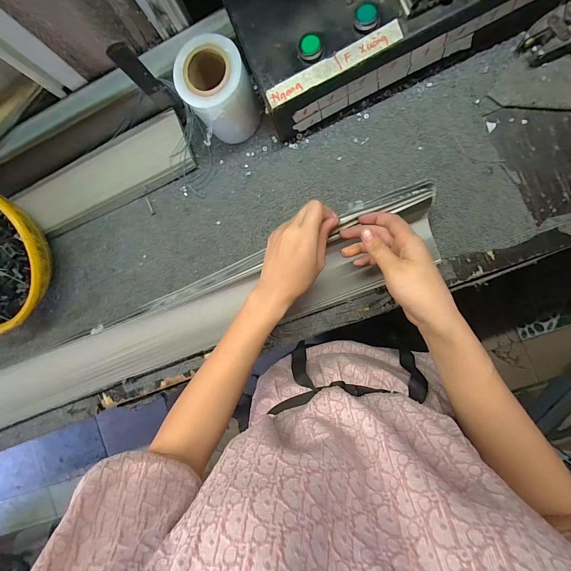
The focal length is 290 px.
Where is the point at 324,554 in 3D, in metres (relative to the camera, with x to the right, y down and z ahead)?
(0.022, 0.155, 0.170)

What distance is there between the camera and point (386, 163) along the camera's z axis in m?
0.420

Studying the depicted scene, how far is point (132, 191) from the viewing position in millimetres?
476

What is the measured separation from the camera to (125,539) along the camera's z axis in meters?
0.223

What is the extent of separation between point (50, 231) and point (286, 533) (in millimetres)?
553

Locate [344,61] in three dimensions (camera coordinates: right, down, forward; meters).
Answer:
(0.069, -0.263, 0.346)

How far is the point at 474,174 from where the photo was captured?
1.305 feet

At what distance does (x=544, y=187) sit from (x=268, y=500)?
0.479 m

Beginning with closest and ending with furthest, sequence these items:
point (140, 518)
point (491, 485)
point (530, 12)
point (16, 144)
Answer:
1. point (491, 485)
2. point (140, 518)
3. point (530, 12)
4. point (16, 144)

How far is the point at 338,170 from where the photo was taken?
1.413ft

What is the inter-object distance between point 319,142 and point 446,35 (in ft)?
0.613

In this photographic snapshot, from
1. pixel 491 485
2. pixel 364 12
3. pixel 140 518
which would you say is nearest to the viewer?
pixel 491 485

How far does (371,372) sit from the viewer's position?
0.386 meters

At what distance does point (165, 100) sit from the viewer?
0.430m

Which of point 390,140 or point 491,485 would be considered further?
point 390,140

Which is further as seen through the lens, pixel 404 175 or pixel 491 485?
pixel 404 175

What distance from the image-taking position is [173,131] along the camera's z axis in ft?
1.436

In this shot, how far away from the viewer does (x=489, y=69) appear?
0.388 metres

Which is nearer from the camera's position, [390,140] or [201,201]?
[390,140]

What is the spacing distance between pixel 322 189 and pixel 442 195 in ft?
0.541

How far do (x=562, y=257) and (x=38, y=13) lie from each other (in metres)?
1.582

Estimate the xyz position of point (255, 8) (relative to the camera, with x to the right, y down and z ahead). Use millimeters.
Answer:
(-37, -343, 366)

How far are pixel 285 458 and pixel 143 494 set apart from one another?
0.151 m
